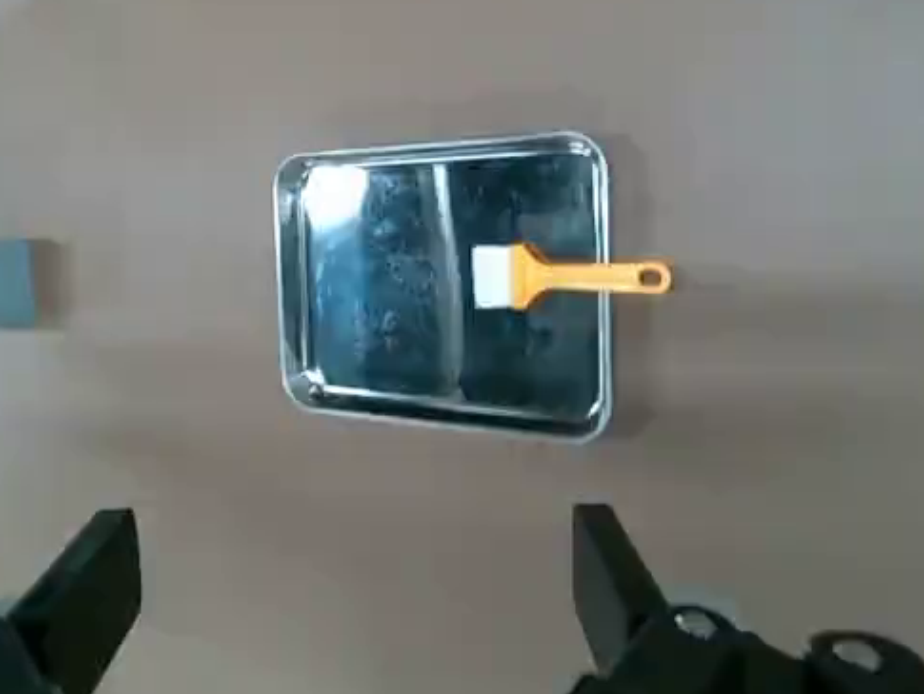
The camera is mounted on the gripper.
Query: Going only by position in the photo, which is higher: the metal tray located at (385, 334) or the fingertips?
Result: The metal tray located at (385, 334) is higher in the photo.
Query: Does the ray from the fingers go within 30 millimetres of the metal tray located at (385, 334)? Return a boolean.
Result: false
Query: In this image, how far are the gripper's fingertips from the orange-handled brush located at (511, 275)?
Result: Around 37 centimetres, I'd say.
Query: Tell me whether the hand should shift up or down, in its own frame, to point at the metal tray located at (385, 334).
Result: Go down.
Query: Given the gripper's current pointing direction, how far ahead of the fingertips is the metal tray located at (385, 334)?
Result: 41 centimetres from the fingertips.
